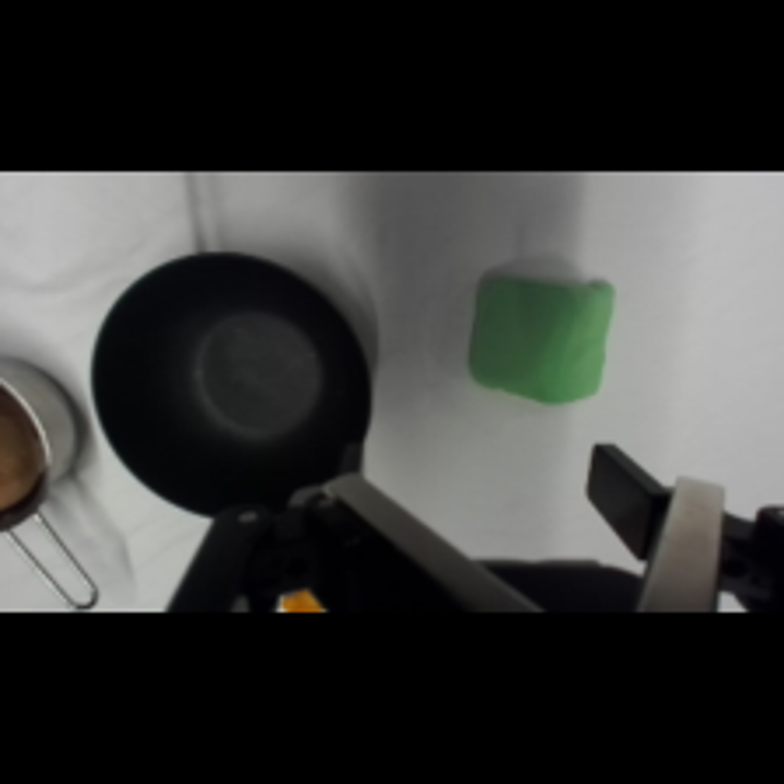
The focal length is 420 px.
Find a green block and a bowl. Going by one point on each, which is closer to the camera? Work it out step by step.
Green block: at (540, 337), depth ≈ 28.0 cm
Bowl: at (232, 383), depth ≈ 32.1 cm
Comparison: 28.0 < 32.1
Answer: green block
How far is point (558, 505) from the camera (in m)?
0.35
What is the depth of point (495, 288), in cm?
29.0
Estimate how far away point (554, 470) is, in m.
0.35
